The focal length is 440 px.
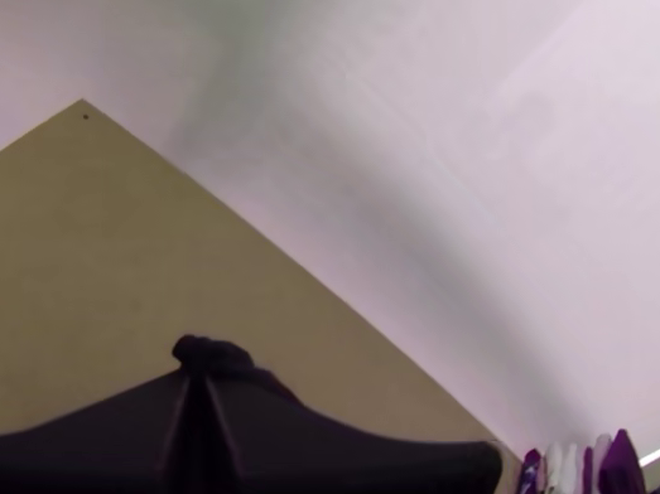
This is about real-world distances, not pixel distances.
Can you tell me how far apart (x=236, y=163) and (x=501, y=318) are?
0.432 metres

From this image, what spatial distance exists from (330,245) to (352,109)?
0.594 feet

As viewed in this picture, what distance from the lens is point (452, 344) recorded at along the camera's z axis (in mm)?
644

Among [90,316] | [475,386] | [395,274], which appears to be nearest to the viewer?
[90,316]

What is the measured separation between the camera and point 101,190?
1.190 feet

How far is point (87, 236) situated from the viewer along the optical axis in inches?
12.74

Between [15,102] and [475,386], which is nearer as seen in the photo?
[15,102]

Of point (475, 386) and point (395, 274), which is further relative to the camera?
point (475, 386)

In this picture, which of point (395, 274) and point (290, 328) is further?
point (395, 274)

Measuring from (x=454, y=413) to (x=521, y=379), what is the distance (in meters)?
0.161

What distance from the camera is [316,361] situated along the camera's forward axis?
1.466ft

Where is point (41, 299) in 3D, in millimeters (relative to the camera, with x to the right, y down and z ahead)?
(-205, 38, 262)

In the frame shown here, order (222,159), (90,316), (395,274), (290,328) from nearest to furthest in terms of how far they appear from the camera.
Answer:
(90,316)
(290,328)
(222,159)
(395,274)

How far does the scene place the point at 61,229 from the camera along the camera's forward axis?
30.6cm

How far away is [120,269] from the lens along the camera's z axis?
331 mm

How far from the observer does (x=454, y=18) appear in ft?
1.279

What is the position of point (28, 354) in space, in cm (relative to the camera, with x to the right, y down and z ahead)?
(-19.7, 7.4, 23.3)

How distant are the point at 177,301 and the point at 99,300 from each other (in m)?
0.074

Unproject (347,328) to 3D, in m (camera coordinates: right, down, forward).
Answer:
(0.023, 0.097, 0.522)

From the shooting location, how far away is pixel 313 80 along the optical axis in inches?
17.36

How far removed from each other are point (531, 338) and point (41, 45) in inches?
31.57

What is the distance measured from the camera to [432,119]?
457 millimetres
